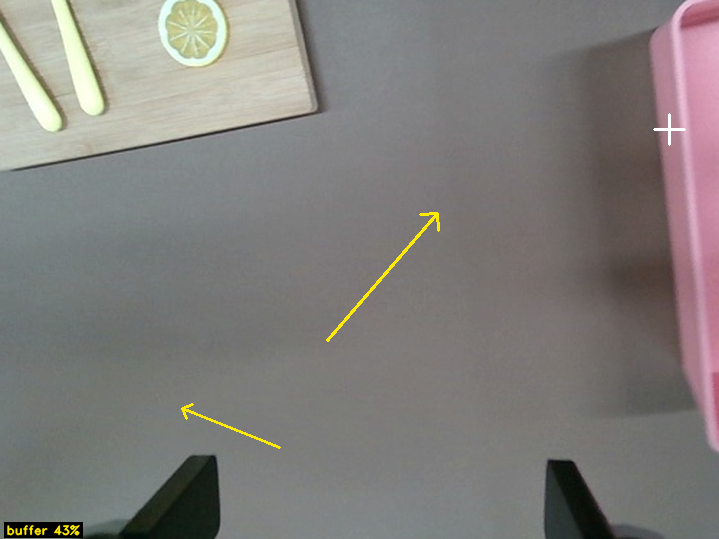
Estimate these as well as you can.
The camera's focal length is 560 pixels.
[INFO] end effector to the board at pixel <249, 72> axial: 12.7in
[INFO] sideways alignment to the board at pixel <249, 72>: 5.1in to the left
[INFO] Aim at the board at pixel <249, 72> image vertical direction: up
